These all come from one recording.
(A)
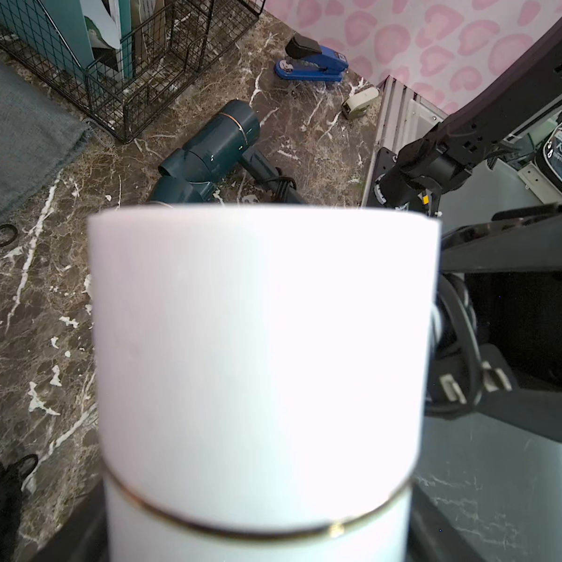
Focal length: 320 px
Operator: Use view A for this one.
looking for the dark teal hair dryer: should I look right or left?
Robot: left
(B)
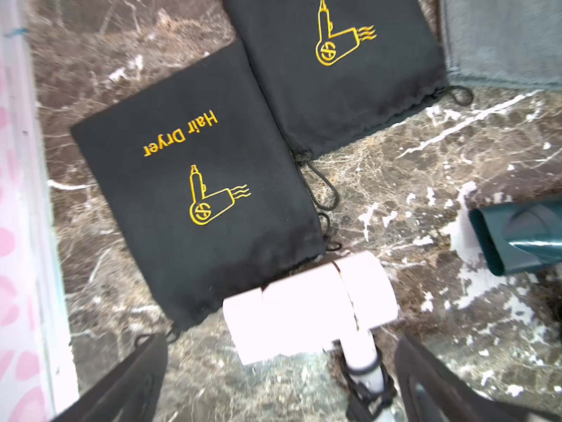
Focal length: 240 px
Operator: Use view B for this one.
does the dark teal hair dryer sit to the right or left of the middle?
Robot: right
